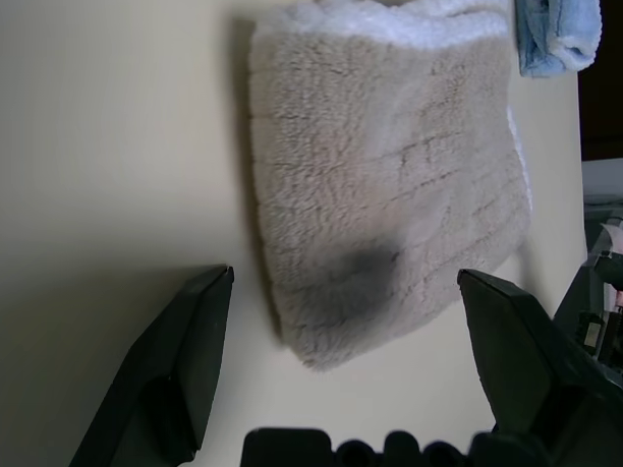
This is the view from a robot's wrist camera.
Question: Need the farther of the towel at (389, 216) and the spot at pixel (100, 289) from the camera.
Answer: towel at (389, 216)

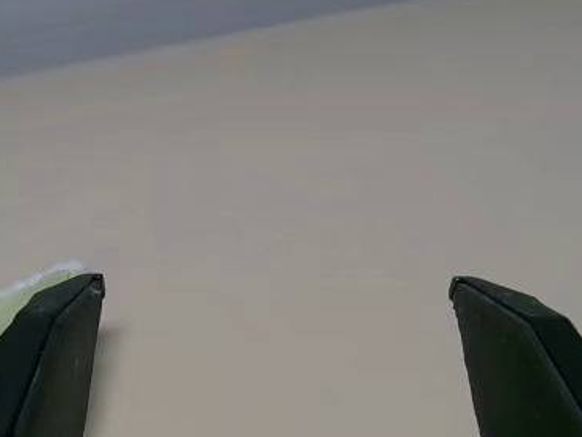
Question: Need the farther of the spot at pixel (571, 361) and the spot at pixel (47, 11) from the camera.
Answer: spot at pixel (47, 11)

